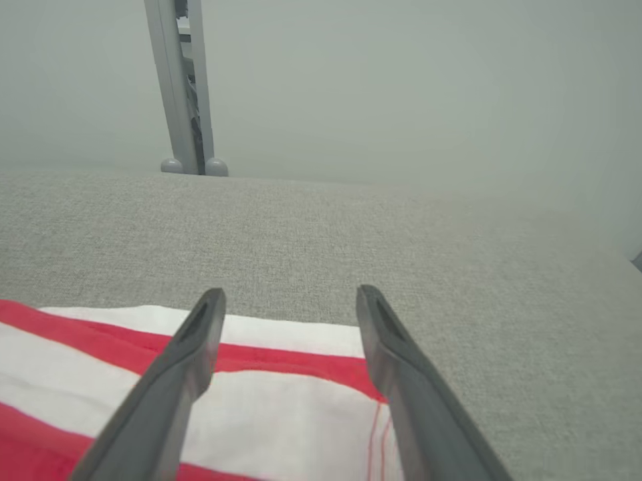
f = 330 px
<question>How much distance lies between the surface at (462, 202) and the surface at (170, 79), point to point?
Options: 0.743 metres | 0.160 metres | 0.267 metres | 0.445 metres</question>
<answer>0.445 metres</answer>
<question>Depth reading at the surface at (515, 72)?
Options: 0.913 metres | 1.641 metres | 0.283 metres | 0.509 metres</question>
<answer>0.509 metres</answer>
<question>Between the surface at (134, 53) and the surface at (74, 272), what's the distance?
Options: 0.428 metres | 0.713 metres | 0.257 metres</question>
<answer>0.428 metres</answer>
